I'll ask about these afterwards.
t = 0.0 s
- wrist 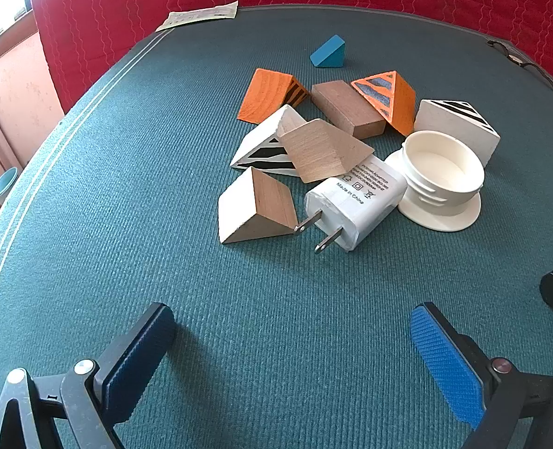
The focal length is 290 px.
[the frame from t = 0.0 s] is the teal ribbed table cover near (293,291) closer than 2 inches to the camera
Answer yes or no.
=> no
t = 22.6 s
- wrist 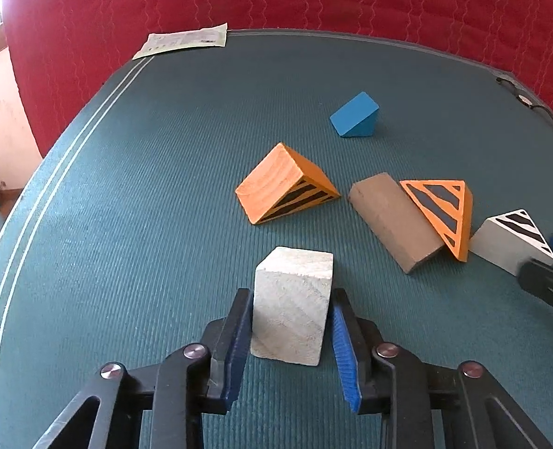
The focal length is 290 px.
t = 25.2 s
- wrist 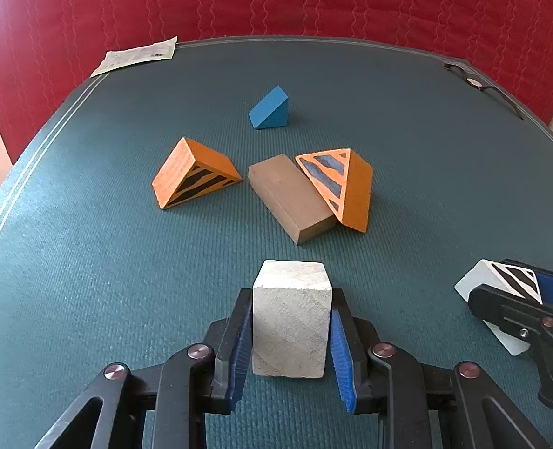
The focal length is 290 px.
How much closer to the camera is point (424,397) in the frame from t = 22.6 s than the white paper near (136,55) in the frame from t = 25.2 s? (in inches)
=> 12.8 inches
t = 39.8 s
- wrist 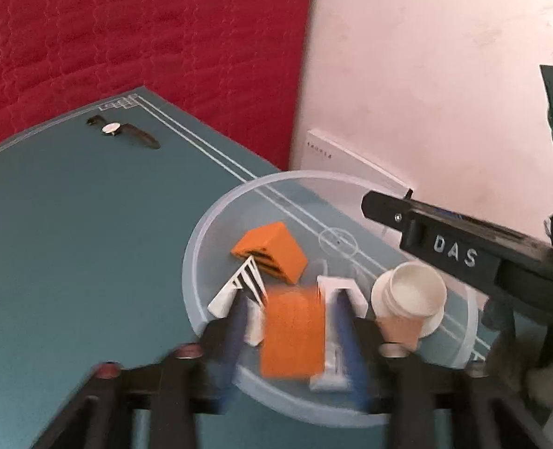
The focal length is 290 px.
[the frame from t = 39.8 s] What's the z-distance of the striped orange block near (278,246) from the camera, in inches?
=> 8.4 inches
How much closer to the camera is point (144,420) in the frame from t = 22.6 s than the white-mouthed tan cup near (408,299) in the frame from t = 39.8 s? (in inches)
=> 4.0 inches
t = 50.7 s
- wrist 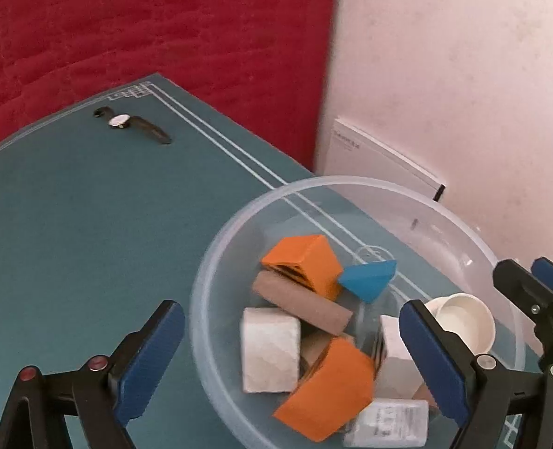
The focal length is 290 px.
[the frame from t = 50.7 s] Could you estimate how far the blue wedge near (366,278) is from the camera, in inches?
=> 6.9 inches
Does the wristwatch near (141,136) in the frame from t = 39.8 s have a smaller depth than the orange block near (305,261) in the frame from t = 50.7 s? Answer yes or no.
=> no
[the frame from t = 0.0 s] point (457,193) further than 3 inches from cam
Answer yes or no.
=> yes
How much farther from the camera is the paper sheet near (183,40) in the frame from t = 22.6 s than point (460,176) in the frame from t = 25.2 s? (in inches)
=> 6.5 inches
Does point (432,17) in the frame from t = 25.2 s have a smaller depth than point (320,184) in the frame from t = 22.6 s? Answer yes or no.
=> no
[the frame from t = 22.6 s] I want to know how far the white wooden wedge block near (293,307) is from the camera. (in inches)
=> 4.3 inches
